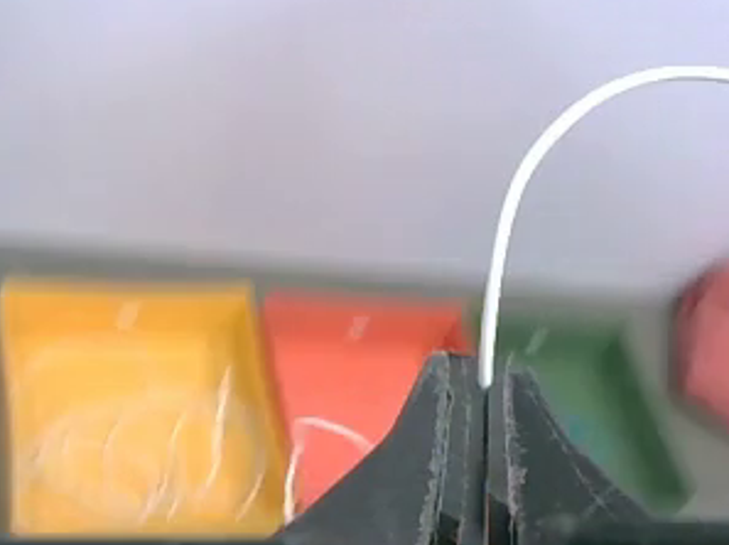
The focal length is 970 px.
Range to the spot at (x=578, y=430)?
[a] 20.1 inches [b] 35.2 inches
b
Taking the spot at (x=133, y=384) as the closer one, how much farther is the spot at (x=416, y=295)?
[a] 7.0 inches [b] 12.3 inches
a
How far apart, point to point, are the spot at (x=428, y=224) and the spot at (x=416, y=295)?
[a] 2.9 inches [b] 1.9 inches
a
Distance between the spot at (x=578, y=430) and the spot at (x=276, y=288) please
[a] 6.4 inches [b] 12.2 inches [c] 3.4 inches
b
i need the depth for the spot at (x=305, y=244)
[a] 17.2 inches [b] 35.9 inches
b
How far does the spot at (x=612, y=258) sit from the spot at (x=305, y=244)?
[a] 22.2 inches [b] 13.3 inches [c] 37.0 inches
b
